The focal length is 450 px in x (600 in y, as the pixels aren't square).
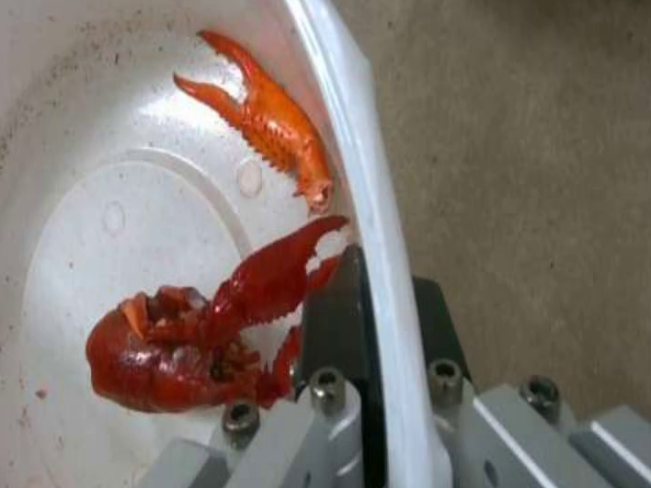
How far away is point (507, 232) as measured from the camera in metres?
0.662

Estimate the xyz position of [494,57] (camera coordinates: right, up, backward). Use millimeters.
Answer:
(250, 207, -660)

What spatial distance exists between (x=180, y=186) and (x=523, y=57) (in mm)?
592

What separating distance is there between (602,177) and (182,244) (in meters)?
0.597

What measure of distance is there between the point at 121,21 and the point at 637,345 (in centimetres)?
66.4

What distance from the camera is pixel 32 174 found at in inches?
8.22

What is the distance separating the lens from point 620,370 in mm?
602

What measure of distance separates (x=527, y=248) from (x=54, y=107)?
2.013 feet

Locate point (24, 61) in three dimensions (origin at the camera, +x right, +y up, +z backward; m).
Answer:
(-0.131, 0.060, -0.194)

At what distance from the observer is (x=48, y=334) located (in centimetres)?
20.9

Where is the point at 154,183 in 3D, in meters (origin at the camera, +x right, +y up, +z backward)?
(-0.076, 0.020, -0.201)

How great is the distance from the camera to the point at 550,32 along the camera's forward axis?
0.623m

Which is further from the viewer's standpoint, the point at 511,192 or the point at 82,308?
the point at 511,192

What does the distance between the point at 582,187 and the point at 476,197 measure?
141mm

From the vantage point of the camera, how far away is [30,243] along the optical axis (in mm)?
212

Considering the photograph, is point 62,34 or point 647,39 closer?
point 62,34

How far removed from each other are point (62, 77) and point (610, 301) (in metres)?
0.655

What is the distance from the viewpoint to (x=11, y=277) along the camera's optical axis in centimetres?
21.2

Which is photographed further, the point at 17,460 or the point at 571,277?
the point at 571,277

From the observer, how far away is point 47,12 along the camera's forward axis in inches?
7.32

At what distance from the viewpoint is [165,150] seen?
20.0 cm
